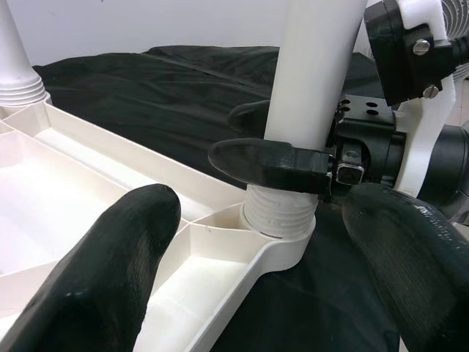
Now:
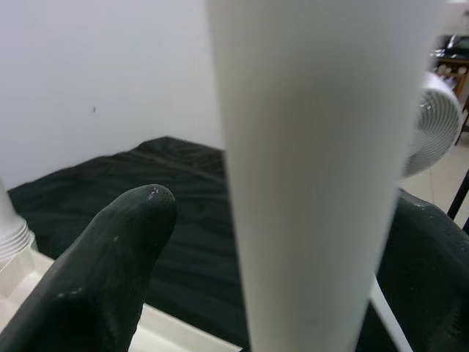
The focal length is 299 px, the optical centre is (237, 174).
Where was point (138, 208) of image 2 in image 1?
on the gripper
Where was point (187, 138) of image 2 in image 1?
[197, 43]
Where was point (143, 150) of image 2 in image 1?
[153, 53]
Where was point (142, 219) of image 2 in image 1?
on the gripper
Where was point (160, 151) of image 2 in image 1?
[170, 53]
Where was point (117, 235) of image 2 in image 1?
on the gripper
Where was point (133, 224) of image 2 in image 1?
on the gripper
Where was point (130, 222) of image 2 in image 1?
on the gripper
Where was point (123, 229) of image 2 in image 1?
on the gripper
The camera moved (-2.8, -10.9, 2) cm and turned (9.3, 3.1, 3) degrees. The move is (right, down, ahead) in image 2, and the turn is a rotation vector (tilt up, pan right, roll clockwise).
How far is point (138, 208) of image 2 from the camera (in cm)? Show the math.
In image 1: it moves with the camera, so can't triangulate
Estimated depth ≈ 7.7 cm
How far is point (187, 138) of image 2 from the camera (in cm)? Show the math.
In image 1: (197, 43)
Lens distortion: small
Corrected for the turn = (197, 43) rotated by (-9.3, -3.1, -3) degrees = (178, 99)
Disparity in y = 99 − 138 = -39 px
Pixels from centre = 99 − 174 = -75 px
Depth = (focal length × move down − pixels from centre × move ahead) / disparity = (299 × (-10.9) − (-75) × 2) / (-39) = (-3259.1 − (-150)) / (-39) = -3109.1 / (-39) = 79.7 cm
